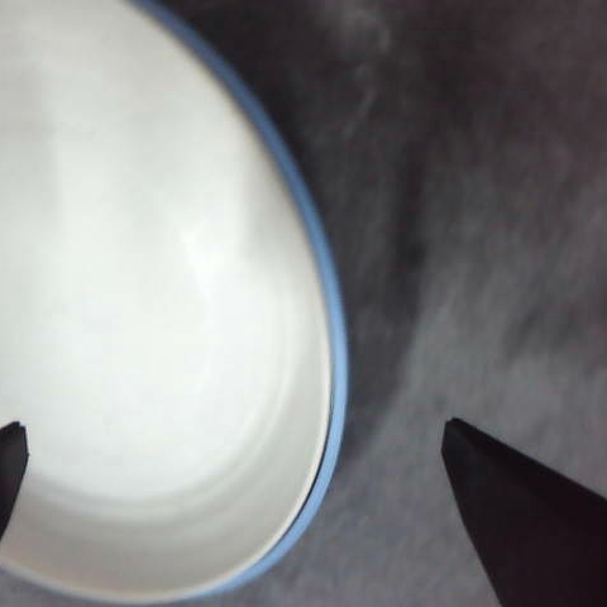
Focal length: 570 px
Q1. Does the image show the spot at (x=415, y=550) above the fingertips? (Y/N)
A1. N

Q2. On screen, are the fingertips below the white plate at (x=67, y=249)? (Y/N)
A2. Y

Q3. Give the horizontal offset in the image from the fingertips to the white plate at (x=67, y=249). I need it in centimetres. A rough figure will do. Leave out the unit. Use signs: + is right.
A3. -6

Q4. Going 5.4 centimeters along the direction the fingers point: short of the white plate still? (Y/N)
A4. Y

